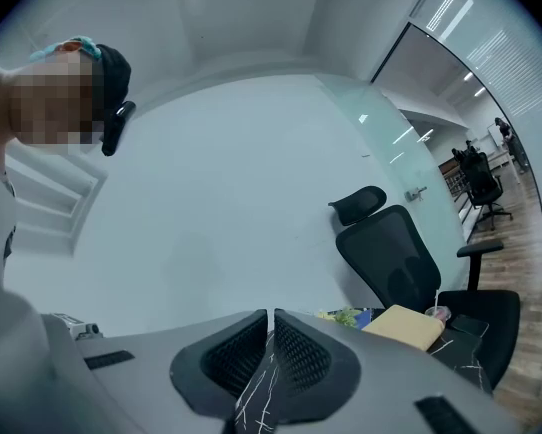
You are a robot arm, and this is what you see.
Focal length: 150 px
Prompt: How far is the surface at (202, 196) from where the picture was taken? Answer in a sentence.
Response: In camera coordinates, the surface at (202, 196) has a depth of 80.3 cm.

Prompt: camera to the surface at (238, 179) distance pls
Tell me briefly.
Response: The surface at (238, 179) sits 84.9 cm from the camera.

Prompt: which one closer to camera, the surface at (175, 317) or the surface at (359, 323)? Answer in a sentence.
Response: Out of the surface at (175, 317) and the surface at (359, 323), closest to the camera is the surface at (359, 323).

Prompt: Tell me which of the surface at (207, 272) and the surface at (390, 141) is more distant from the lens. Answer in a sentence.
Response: For the surface at (207, 272) versus the surface at (390, 141), the deeper object is the surface at (390, 141).

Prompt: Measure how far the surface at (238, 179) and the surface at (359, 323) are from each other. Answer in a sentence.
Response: A straight line from the surface at (238, 179) to the surface at (359, 323) would be 86.2 cm long.

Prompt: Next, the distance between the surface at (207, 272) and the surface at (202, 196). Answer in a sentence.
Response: The segment joining the surface at (207, 272) and the surface at (202, 196) has a length of 41.1 cm.

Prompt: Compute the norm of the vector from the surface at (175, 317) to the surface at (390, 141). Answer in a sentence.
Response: The direct distance between the surface at (175, 317) and the surface at (390, 141) works out to 197.6 cm.

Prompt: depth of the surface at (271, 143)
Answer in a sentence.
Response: The surface at (271, 143) appears at a camera distance of 93.9 cm.

